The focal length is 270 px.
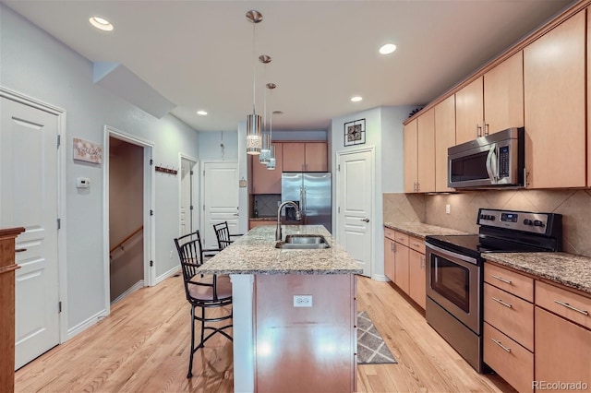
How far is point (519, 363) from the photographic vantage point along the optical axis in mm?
1602

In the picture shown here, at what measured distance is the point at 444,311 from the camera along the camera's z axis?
7.64ft

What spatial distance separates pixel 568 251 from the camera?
1.85 m

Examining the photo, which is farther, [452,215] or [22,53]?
[452,215]

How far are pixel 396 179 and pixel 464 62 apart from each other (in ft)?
5.59

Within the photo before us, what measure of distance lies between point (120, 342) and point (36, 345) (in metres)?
0.57

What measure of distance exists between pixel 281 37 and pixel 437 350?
2900mm

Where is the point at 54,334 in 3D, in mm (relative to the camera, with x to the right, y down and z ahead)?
(-2060, 1182, 2295)

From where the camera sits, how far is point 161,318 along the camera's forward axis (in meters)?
2.85

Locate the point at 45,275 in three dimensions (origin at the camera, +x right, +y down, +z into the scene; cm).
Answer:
(-207, 65, 222)

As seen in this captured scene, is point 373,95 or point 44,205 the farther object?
point 373,95

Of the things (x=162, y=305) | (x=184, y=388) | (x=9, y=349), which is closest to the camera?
(x=9, y=349)

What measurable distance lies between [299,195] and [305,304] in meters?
3.24

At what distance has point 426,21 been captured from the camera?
2.03 metres

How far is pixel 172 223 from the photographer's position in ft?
14.5

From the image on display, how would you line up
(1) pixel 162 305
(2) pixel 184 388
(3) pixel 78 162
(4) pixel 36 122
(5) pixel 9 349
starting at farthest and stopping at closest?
(1) pixel 162 305 > (3) pixel 78 162 > (4) pixel 36 122 > (2) pixel 184 388 > (5) pixel 9 349

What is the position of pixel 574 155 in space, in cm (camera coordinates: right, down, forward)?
(159, -23, 153)

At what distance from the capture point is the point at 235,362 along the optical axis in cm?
158

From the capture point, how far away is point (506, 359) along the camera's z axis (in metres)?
1.70

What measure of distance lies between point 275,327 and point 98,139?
2658 millimetres

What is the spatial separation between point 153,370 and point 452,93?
359 centimetres

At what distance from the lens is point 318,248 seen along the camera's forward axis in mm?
2076

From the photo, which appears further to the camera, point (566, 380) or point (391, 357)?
point (391, 357)
